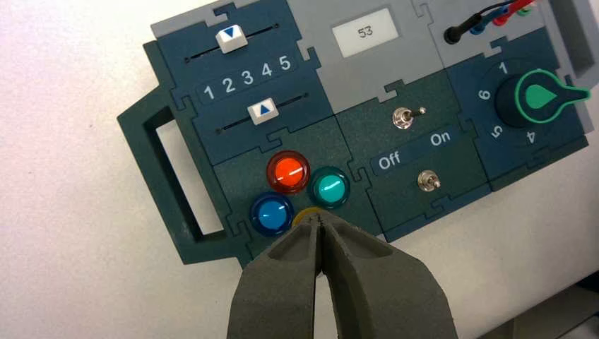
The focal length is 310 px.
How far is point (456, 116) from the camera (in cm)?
24.6
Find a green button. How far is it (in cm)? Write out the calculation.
Pixel: (331, 185)
Opposite edges: (325, 177), (337, 201)
Size in pixels = sqrt((337 - 325)**2 + (201 - 177)**2) = 27 px
Physical size ~ 2.0 cm
Distance = focal length * physical size / size in pixels = 310 * 2.0 / 27 = 23.0 cm
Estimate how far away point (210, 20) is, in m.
0.22
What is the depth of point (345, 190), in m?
0.23
